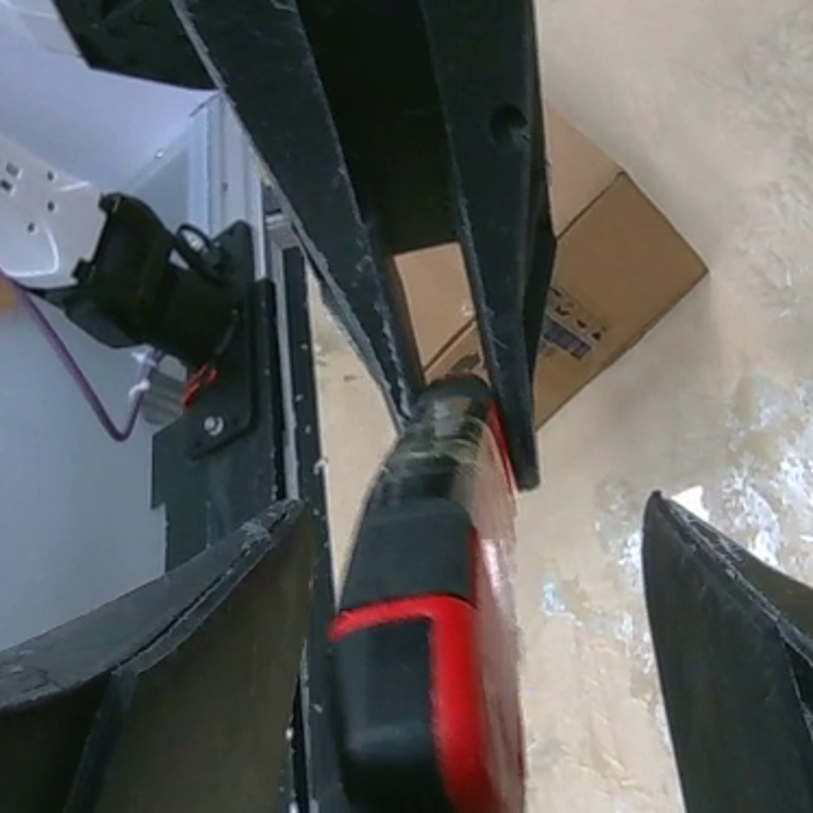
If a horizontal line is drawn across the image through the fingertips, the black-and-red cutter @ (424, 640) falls below it.
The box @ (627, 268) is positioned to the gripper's right.
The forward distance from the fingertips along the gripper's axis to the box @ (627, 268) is 0.22 metres.
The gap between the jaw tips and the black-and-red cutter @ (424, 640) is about 0.06 metres.
